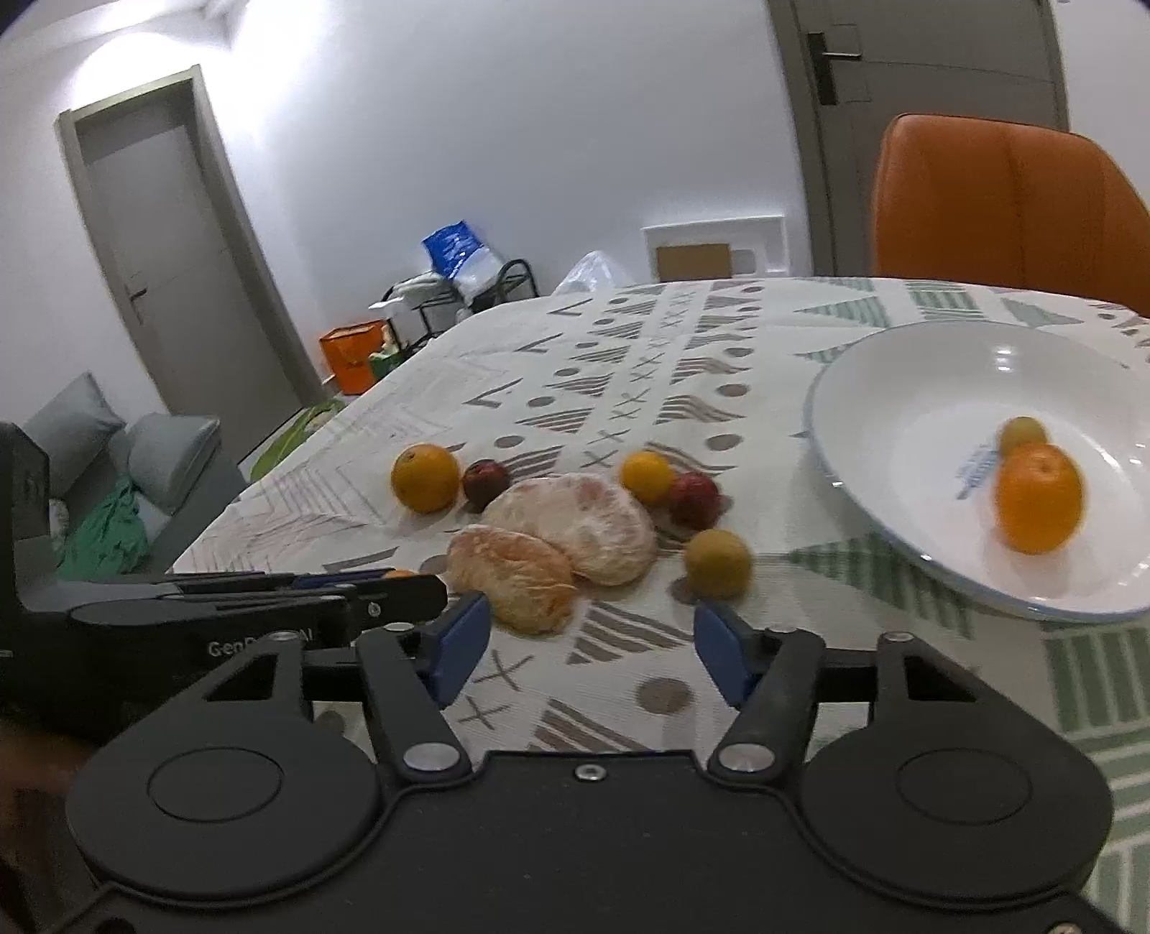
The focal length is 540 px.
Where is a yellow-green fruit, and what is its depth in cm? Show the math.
Location: (716, 559)
Edges: (684, 563), (752, 563)
Size in pixels = 752 - 684 = 68 px
Actual size ≈ 2.5 cm
Depth = focal length * actual size / size in pixels = 540 * 2.5 / 68 = 19.9 cm
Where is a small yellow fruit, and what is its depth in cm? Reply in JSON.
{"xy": [1024, 429], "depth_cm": 18.1}
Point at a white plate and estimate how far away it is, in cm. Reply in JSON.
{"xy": [908, 413], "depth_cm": 23.7}
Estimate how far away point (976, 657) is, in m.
0.14
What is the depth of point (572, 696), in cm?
17.7
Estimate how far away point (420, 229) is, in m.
1.96
